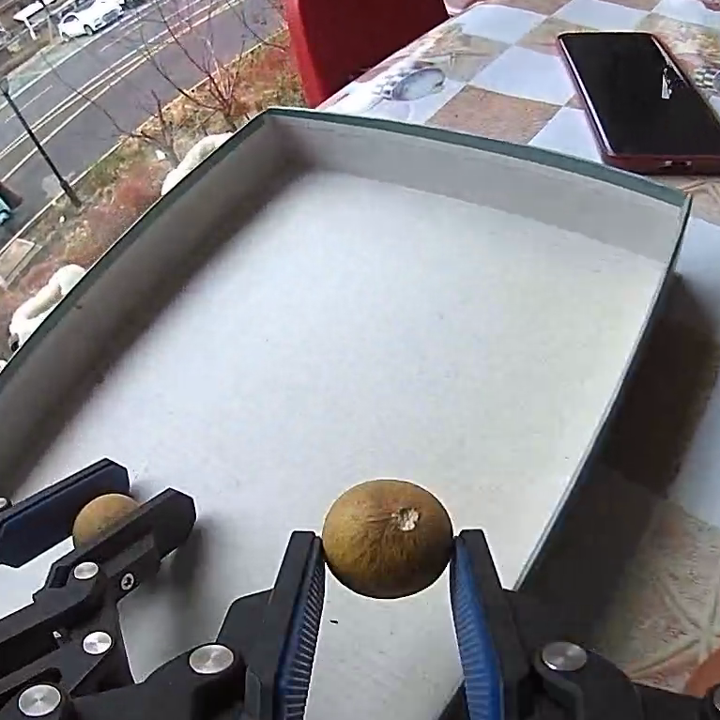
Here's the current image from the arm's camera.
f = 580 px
Prompt: Turn this picture upside down. Is the phone then on the left or right of the brown fruit seen at [98, 519]?
Response: Left.

Prompt: If I tell someone to run a cable straight from the camera to one object, which needs less cable, the phone or the brown fruit seen at [98, 519]?
Response: The brown fruit.

Prompt: When rendering a z-buffer whose values increase with distance from the camera, which has the smaller value, the tan round fruit seen at [385, 532] or the phone?
Response: The tan round fruit.

Prompt: Which side of the brown fruit seen at [98, 519] is the inner side, facing the phone, in the image, right or left?
Response: Right.

Prompt: Is the claim 'the brown fruit seen at [98, 519] is nearer the camera than the tan round fruit seen at [385, 532]' true?
Response: No.

